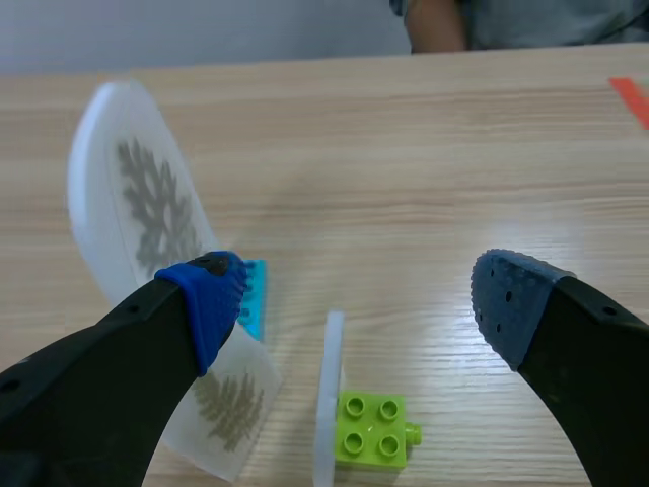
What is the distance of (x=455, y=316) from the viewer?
24.0 cm

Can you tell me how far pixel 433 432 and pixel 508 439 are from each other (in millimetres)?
37

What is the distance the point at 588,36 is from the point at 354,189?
0.525 meters

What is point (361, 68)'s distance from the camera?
411 mm

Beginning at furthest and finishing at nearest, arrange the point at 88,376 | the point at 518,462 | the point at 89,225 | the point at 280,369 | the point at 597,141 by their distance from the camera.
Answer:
the point at 597,141
the point at 280,369
the point at 518,462
the point at 89,225
the point at 88,376

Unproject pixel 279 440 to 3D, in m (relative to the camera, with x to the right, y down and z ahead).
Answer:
(-0.025, 0.098, 0.205)

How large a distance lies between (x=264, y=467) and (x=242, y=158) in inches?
9.39

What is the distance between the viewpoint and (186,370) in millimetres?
99

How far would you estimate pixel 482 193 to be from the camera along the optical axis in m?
0.297

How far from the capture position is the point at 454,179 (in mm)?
307

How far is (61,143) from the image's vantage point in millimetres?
374

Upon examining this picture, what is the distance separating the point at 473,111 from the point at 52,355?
36.8cm

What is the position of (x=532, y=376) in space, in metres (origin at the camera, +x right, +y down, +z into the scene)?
(0.052, 0.032, 0.101)

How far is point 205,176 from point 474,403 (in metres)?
0.260

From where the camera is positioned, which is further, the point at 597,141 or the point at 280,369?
the point at 597,141

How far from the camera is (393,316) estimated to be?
9.55 inches

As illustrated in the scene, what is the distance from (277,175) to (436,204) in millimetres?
128

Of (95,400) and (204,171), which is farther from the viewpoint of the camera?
(204,171)

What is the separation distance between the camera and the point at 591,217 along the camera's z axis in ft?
0.907

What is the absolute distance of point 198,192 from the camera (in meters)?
0.321

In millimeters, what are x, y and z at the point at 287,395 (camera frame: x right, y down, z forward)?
(-22, 79, 219)

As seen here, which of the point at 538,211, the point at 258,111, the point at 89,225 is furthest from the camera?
the point at 258,111

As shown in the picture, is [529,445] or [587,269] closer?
[529,445]
